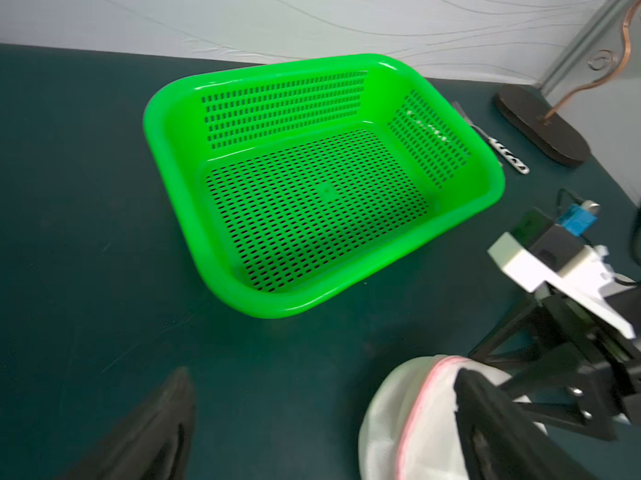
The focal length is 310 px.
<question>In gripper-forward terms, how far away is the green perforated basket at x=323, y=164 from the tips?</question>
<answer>Roughly 35.6 centimeters.</answer>
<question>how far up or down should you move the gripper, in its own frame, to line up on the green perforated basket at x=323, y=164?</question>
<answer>The gripper should go 5.1 centimeters down.</answer>
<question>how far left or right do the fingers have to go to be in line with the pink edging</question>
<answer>10.1 centimeters to the right or so.</answer>
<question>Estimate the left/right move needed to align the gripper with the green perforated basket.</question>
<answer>Looks like 0.3 centimeters to the left.</answer>
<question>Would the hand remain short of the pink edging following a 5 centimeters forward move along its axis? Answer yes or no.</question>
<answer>Yes</answer>
